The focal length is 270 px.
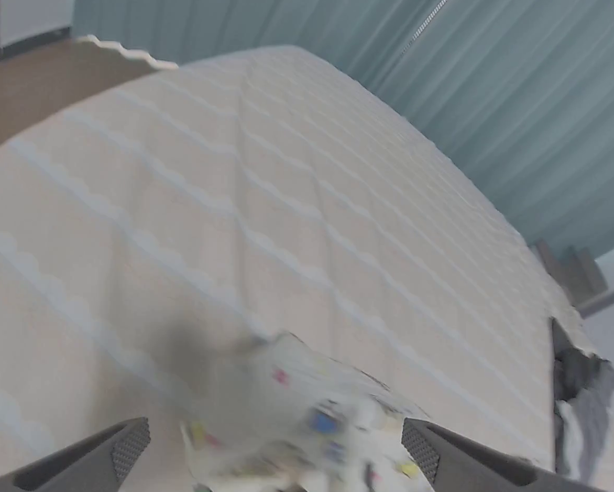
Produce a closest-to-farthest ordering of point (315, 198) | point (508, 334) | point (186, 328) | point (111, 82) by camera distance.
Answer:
1. point (186, 328)
2. point (315, 198)
3. point (508, 334)
4. point (111, 82)

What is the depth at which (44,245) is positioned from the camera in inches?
5.67

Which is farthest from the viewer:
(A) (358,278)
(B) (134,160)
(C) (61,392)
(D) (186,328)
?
(A) (358,278)

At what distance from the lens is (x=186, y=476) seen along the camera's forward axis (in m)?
0.113

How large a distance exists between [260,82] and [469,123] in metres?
1.041

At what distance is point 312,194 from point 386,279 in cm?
13.7

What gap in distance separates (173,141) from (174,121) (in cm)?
4.5

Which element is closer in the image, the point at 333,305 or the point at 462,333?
the point at 333,305

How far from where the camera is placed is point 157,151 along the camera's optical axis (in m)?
0.252

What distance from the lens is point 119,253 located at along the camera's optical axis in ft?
0.567

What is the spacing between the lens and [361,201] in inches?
15.42

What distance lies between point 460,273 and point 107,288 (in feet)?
1.669

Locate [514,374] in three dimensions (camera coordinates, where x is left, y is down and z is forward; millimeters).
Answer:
(-378, 212, 388)

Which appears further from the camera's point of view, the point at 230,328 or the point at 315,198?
the point at 315,198

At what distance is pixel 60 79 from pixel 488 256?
1747 mm

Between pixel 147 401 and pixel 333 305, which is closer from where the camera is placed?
pixel 147 401

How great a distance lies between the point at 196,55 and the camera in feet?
3.817

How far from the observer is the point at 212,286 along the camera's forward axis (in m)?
0.196

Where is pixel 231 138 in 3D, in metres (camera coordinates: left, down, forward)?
(0.091, -0.135, 0.322)

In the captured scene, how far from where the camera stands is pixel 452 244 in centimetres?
50.4

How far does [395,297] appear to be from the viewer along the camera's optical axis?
0.309 metres

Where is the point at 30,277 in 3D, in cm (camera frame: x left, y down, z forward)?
(18.7, 1.4, 12.7)

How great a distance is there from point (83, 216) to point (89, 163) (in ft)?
0.220
